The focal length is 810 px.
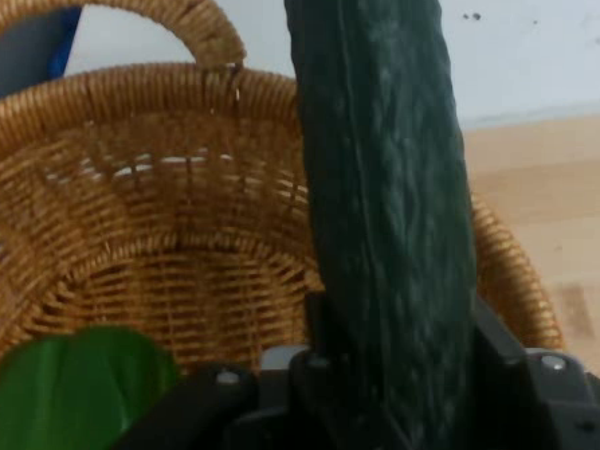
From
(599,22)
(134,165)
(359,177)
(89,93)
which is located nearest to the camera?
(359,177)

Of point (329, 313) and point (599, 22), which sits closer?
point (329, 313)

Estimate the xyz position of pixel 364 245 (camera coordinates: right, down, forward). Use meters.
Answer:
(0.011, 0.004, 0.145)

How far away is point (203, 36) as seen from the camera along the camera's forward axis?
26.3 cm

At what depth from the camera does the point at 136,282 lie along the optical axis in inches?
13.01

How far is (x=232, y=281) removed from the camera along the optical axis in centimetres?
32.6

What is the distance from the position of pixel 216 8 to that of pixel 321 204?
0.432 ft

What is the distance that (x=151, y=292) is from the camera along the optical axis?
1.079 feet

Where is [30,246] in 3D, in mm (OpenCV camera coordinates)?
(-109, 9, 326)

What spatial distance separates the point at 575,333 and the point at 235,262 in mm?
132

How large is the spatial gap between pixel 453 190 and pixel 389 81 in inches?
0.92

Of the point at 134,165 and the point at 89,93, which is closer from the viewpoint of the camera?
the point at 89,93

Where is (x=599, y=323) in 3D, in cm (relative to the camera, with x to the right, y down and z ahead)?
(11.1, 3.6, 31.3)

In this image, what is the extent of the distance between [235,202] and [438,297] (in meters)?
0.187

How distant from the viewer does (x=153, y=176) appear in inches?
12.71

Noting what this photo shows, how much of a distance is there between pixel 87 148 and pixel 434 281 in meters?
0.195

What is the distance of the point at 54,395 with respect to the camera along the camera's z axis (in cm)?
26.2

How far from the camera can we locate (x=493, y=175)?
0.335m

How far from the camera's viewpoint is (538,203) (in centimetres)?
32.9

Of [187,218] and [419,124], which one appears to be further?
[187,218]

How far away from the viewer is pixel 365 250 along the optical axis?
145 mm

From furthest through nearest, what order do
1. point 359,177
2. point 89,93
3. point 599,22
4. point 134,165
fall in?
point 599,22, point 134,165, point 89,93, point 359,177

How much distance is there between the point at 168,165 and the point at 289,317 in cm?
7.6
